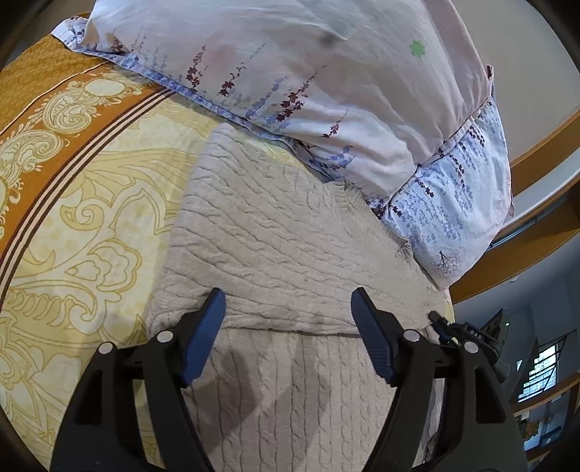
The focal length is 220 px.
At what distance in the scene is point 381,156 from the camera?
0.252 meters

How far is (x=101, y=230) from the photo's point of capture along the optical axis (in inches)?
3.70

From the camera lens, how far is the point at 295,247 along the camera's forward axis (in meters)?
0.181

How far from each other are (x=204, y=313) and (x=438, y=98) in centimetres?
32.8

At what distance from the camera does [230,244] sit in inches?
5.30

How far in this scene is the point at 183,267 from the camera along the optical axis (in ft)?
0.354

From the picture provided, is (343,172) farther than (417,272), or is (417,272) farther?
(417,272)

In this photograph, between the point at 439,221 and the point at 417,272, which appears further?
the point at 417,272

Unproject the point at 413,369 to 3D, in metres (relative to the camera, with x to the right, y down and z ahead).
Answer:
(0.040, 0.043, 0.055)

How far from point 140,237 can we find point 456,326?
15.78 inches

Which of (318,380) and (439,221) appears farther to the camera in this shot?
(439,221)

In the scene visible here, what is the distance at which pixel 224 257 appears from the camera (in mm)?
129

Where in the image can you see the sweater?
(290, 240)

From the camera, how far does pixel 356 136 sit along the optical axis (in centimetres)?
23.0

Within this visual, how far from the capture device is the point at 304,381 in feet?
0.452

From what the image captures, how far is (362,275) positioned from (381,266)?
0.217 feet

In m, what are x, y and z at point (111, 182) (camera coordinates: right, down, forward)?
(-0.116, -0.036, 0.108)

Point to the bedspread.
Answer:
(91, 203)

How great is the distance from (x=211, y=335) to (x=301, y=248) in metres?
0.114
